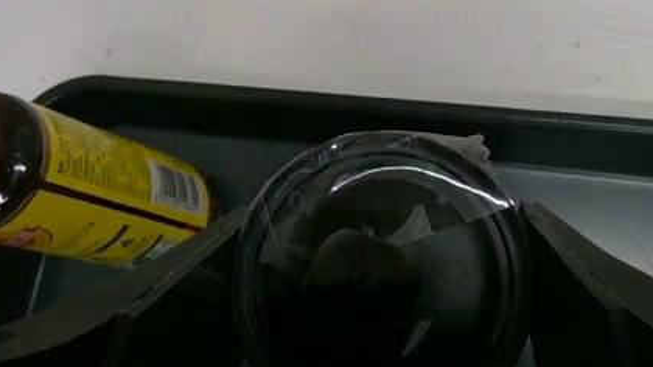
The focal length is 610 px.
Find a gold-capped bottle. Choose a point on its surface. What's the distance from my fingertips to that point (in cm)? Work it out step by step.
Where the fingertips would meet: pixel (388, 220), depth ≈ 14.9 cm
Gold-capped bottle: pixel (10, 173), depth ≈ 14.6 cm
Forward = object depth - fingertip depth = 14.6 - 14.9 = -0.3 cm
Right of the fingertips ≈ -9.1 cm
Down from the fingertips ≈ -1.1 cm
Straight-line distance = √(forward² + right² + down²) = √((-0.3)² + (-9.1)² + (-1.1)²) = 9.2 cm
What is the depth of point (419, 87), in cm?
25.3
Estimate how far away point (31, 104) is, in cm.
15.9
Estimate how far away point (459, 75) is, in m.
0.252
